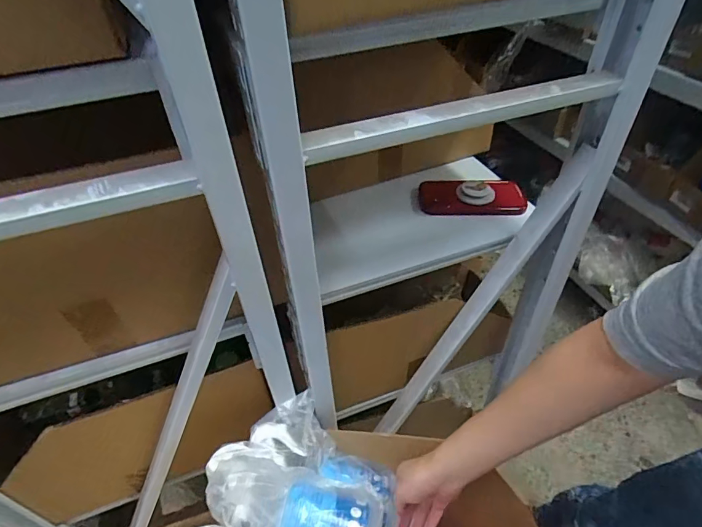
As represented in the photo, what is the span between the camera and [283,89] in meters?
0.311

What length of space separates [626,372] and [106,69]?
45.8 centimetres

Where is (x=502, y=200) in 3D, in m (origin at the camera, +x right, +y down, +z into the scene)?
(0.227, -0.094, 0.655)

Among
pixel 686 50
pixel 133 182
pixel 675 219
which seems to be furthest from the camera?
pixel 675 219

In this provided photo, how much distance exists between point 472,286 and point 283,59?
0.685 metres

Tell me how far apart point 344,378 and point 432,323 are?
0.187m

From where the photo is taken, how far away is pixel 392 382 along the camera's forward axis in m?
0.744

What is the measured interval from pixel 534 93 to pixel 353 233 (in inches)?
11.79

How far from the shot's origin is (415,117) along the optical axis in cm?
38.7

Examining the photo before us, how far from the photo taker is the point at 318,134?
1.217ft

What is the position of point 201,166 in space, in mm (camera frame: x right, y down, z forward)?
(-113, -73, 330)

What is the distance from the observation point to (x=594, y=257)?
1374 mm

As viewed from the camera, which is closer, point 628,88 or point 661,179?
point 628,88

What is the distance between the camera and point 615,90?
0.448 m

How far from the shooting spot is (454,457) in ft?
1.498

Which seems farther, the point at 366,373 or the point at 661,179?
the point at 661,179

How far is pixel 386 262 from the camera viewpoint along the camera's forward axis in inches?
23.48

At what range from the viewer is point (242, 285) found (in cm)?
41.9

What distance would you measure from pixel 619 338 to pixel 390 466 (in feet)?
1.194

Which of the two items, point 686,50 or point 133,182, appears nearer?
point 133,182

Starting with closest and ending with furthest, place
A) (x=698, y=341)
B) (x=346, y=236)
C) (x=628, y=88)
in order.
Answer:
(x=698, y=341), (x=628, y=88), (x=346, y=236)

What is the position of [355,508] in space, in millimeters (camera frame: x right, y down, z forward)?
(6, 280, 501)

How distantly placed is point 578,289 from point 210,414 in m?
1.196
